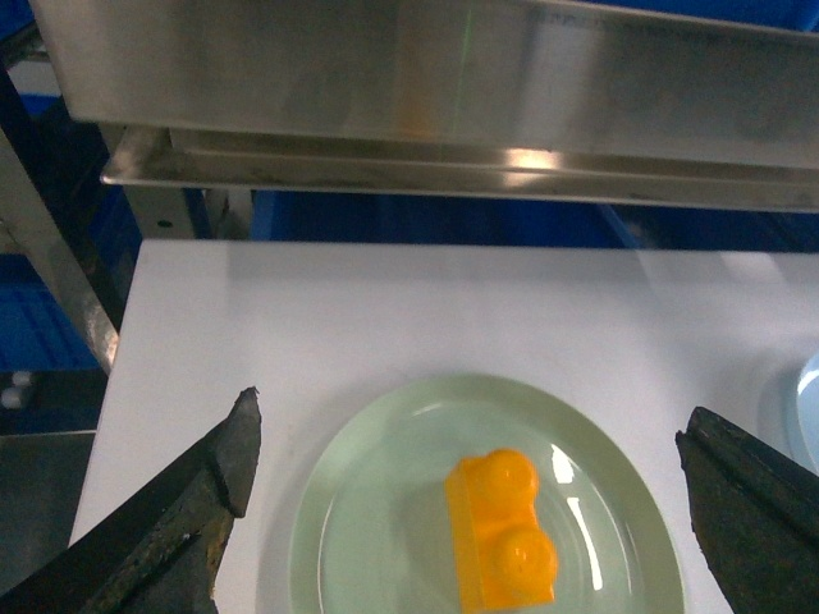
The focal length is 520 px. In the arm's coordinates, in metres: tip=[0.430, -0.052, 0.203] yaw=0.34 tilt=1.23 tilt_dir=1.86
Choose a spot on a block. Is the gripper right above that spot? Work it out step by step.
Block: pixel (503, 530)
Where the gripper would land: (389, 610)
Error right in the picture ≈ 0.041 m
Error up in the picture ≈ 0.019 m
Picture right, in the arm's axes = (cos(yaw), sin(yaw)) = (cos(0.34), sin(0.34)) = (0.943, 0.333)
Picture up, in the arm's axes = (-sin(yaw), cos(yaw)) = (-0.333, 0.943)
Move = error right × picture right + error up × picture up = 0.041 × (0.943, 0.333) + 0.019 × (-0.333, 0.943) = (0.032, 0.032) m
Target = tip + move = (0.430, -0.052) + (0.032, 0.032) = (0.462, -0.020) m
Length of the move = √(0.032² + 0.032²) = 0.045 m
Lined up (within 0.02 m)? 0.045 ≥ 0.02, so no
